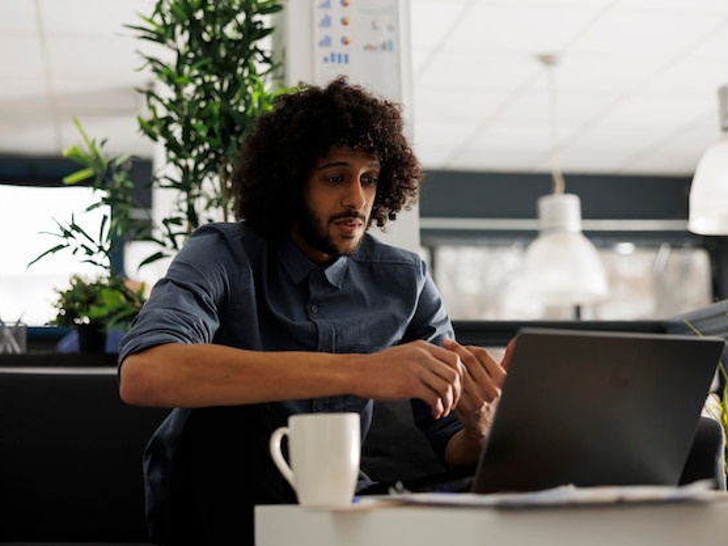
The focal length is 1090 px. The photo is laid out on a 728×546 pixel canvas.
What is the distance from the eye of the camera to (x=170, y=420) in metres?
1.54

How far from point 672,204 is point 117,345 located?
543cm

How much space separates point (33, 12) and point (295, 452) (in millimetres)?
4266

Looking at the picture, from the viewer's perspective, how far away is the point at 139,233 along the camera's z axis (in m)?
3.15

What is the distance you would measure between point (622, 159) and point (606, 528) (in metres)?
6.93

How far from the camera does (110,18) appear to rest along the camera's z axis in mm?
4853

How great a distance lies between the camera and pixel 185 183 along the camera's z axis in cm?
303

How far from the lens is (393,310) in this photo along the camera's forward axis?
5.82ft

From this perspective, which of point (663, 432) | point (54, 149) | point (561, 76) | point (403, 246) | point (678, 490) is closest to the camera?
point (678, 490)

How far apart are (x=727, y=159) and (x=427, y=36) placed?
88.5 inches

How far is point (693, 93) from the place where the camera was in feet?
19.9

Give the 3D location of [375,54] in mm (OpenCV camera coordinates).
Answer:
(31, -618, 3068)

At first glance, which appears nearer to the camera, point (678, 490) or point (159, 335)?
point (678, 490)

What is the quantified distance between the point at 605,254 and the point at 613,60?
107 inches

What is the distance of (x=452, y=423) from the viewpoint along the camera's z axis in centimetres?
164

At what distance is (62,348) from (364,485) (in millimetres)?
2676

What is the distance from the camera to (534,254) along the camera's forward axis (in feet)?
17.0

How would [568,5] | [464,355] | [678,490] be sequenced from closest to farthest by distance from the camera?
1. [678,490]
2. [464,355]
3. [568,5]

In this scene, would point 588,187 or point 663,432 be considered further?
point 588,187

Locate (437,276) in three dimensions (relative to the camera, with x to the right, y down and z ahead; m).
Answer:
(0.53, 0.03, 7.83)

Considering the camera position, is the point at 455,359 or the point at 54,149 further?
the point at 54,149

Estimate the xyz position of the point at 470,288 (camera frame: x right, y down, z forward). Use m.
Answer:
(0.77, 0.11, 7.89)

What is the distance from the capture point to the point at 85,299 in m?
3.32
